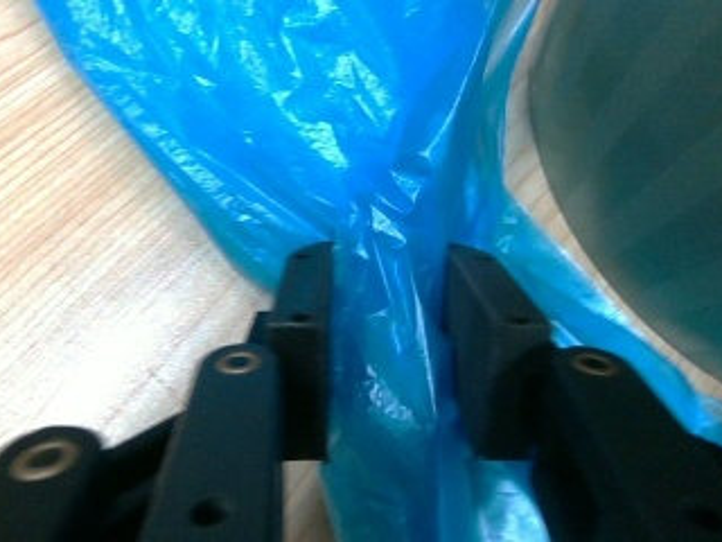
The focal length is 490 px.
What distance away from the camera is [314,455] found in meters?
0.078

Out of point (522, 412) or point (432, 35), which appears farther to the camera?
point (432, 35)

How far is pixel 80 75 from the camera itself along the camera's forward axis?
12.4 cm

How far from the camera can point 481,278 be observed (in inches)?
3.43

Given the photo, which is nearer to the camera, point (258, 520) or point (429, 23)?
point (258, 520)

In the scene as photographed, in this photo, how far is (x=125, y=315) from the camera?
11.0 centimetres

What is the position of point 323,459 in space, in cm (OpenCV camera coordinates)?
(-0.6, 3.0, 7.8)

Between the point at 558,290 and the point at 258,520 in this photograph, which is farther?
the point at 558,290

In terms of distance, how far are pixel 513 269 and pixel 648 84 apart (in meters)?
0.041

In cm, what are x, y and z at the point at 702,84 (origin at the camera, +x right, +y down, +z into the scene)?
(5.4, -3.0, 7.9)

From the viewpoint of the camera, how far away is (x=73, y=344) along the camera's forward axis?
107 millimetres

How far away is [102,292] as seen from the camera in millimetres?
111

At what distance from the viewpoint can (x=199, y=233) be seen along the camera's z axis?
0.111m

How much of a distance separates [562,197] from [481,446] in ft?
0.226

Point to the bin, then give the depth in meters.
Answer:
(698,170), 0.086 meters

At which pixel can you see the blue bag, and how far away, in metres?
(317,111), 0.112 metres

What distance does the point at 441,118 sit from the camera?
0.357 feet

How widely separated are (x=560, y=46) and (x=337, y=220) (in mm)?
64

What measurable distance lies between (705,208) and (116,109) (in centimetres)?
12.2
